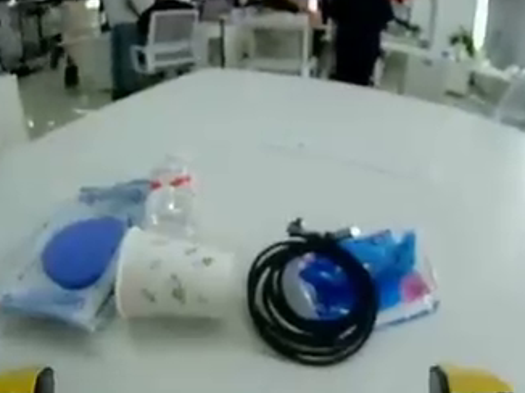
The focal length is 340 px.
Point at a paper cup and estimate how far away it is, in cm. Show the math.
Pixel: (168, 277)
Edge pixels: (118, 271), (234, 274)
Size in the image = sqrt((234 - 118)^2 + (274 - 271)^2) = 116 px
Actual size ≈ 8.1 cm
Distance = focal length * actual size / size in the image = 340 * 8.1 / 116 = 23.7 cm
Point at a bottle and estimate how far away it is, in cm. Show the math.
Pixel: (171, 198)
Edge pixels: (148, 197), (194, 197)
Size in the image = 194 - 148 = 46 px
Actual size ≈ 4.4 cm
Distance = focal length * actual size / size in the image = 340 * 4.4 / 46 = 32.5 cm
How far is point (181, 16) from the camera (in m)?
2.502
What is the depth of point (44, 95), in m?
3.949
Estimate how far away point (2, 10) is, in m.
3.322
